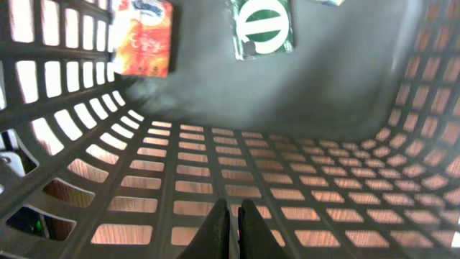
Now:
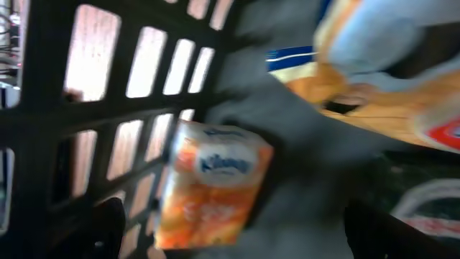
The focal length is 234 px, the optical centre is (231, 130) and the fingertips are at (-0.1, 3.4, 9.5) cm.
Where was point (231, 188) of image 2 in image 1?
[154, 26]
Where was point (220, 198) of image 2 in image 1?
[149, 33]
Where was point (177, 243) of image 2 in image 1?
[132, 65]
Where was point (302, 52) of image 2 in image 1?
out of view
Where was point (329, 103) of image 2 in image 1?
out of view
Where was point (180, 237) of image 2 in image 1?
[132, 61]
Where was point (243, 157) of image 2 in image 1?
[156, 5]
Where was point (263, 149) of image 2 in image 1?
[166, 3]
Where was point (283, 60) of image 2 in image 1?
out of view
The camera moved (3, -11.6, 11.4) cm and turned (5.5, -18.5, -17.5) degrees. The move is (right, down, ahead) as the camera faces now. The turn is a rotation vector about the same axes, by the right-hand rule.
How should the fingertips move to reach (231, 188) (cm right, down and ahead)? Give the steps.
Same point in image 1: (154, 26)
Lens distortion: small
Corrected for the turn = (154, 26) rotated by (-5.5, 18.5, 17.5) degrees = (261, 49)
Shift in y = 49 - 188 = -139 px
Pixels from centre = 49 - 130 = -81 px
Depth = (focal length * move down - pixels from centre * move ahead) / shift = (234 * (-11.6) - (-81) * 11.4) / (-139) = (-2714.4 - (-923.4)) / (-139) = -1791 / (-139) = 12.9 cm
Right of the camera = (x - centre x) * depth / focal length = (231 - 231) * 12.9 / 234 = 0.0 cm
Down from the camera = (y - centre y) * depth / focal length = (188 - 130) * 12.9 / 234 = 3.2 cm
From the fingertips = (right, down, depth) - fingertips = (0.0, 3.2, 12.9) - (-0.1, 3.4, 9.5) = (0.1, -0.2, 3.4) cm
Between the fingers? no
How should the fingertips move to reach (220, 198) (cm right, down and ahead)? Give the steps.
Same point in image 1: (149, 33)
Lens distortion: small
Corrected for the turn = (149, 33) rotated by (-5.5, 18.5, 17.5) degrees = (255, 54)
Shift in y = 54 - 198 = -144 px
Pixels from centre = 54 - 130 = -76 px
Depth = (focal length * move down - pixels from centre * move ahead) / shift = (234 * (-11.6) - (-76) * 11.4) / (-144) = (-2714.4 - (-866.4)) / (-144) = -1848 / (-144) = 12.8 cm
Right of the camera = (x - centre x) * depth / focal length = (220 - 231) * 12.8 / 234 = -0.6 cm
Down from the camera = (y - centre y) * depth / focal length = (198 - 130) * 12.8 / 234 = 3.7 cm
From the fingertips = (right, down, depth) - fingertips = (-0.6, 3.7, 12.8) - (-0.1, 3.4, 9.5) = (-0.5, 0.3, 3.3) cm
Between the fingers? no
